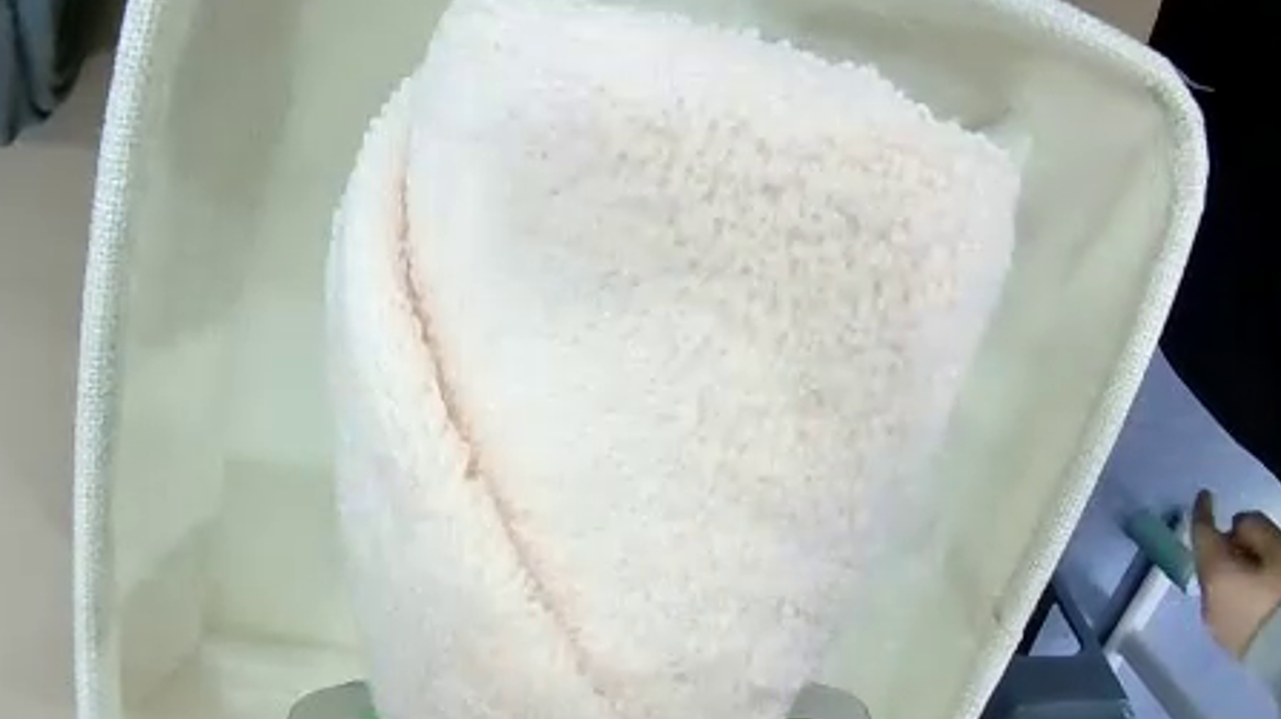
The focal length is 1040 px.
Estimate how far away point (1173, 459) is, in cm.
149.7
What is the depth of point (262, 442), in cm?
31.3
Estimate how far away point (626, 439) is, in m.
0.097
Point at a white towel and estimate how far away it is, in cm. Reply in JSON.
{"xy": [666, 276], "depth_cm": 9.4}
